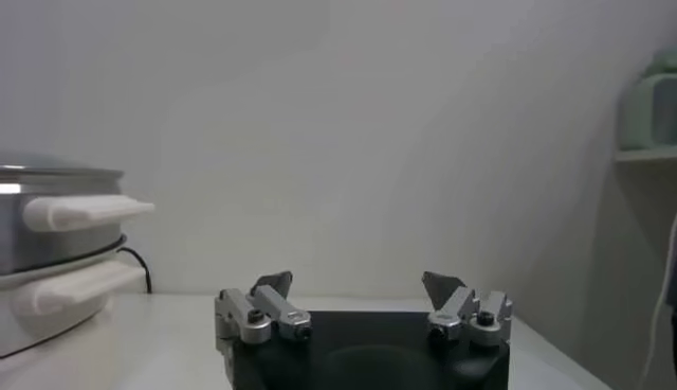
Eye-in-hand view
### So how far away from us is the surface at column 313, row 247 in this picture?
Approximately 63.8 cm.

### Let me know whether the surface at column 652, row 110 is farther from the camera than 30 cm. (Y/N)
Y.

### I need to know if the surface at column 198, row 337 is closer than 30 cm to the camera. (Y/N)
N.

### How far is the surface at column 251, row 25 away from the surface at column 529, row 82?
Approximately 51.3 cm.

